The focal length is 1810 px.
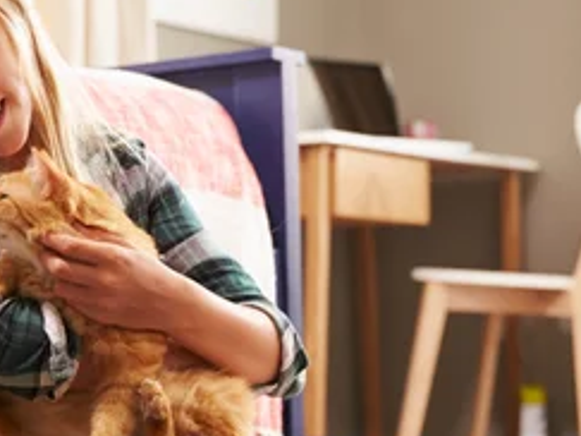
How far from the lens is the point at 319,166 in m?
3.81

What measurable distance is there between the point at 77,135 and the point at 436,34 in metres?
3.08

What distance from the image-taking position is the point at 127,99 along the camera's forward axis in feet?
7.88

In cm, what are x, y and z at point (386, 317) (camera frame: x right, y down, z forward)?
(26, 27, 487)

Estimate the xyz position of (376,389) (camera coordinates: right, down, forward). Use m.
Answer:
(0.22, 0.44, 4.67)

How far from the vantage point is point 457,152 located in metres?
4.32

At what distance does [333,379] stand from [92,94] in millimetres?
2528

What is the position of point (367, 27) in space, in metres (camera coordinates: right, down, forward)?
(0.21, -0.52, 5.03)

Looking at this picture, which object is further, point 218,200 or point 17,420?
point 218,200

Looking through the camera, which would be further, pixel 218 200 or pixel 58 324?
pixel 218 200

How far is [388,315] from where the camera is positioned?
4.87 metres

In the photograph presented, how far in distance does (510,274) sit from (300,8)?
996 mm

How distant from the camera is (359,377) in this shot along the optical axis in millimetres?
4848

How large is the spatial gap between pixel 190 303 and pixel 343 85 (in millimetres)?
2835

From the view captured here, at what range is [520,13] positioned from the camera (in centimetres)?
476

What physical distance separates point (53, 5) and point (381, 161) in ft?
2.65

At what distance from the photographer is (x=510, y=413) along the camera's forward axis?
4587 millimetres

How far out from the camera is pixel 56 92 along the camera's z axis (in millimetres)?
1883

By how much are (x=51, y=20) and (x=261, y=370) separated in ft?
6.70

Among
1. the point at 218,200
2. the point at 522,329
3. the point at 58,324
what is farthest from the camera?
the point at 522,329

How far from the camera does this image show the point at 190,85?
2.66m

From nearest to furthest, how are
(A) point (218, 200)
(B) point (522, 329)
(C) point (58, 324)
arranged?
(C) point (58, 324) < (A) point (218, 200) < (B) point (522, 329)

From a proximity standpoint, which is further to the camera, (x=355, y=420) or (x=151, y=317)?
(x=355, y=420)
